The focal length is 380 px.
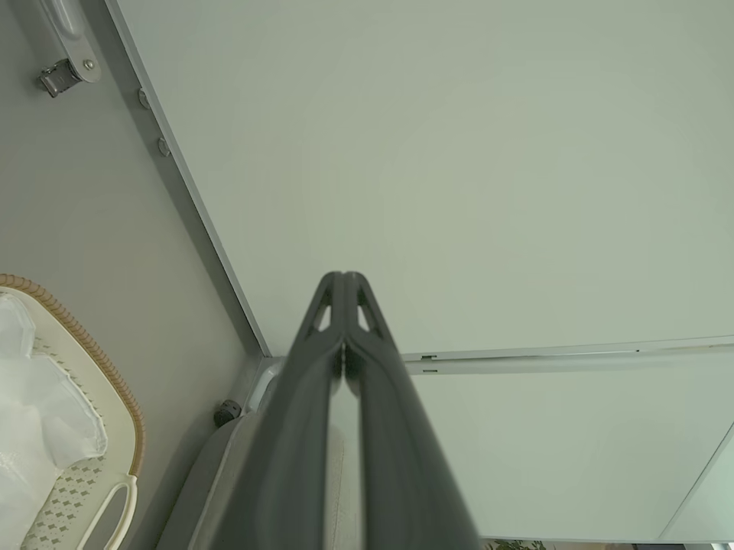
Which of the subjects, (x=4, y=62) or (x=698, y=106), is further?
(x=698, y=106)

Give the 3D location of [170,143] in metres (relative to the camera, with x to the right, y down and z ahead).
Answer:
(-0.357, -0.240, 0.638)

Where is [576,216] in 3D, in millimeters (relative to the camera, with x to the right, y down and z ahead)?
(355, -100, 655)

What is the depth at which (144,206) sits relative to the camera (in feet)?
2.135

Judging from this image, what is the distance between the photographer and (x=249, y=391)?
88.9 centimetres

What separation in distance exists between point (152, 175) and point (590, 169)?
30.31 inches

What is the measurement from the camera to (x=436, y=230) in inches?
27.83

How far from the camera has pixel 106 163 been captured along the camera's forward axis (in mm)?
570

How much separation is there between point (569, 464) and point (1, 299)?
51.56 inches

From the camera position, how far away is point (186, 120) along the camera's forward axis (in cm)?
61.0

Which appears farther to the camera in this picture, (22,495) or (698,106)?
(698,106)

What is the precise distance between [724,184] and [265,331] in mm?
901

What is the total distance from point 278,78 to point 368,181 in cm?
22.3

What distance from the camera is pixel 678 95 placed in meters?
0.523

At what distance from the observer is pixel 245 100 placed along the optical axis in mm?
586

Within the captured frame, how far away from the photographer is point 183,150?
644 millimetres

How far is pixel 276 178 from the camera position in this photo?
666mm

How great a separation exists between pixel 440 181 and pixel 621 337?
528 mm

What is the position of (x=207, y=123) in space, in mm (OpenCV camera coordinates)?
(-274, -264, 611)

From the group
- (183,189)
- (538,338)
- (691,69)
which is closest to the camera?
(691,69)

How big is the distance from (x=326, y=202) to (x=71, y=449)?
0.523m

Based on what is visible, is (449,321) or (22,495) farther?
(449,321)

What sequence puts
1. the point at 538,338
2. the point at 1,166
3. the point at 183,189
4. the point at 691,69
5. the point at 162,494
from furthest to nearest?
the point at 538,338 > the point at 183,189 > the point at 162,494 > the point at 691,69 > the point at 1,166
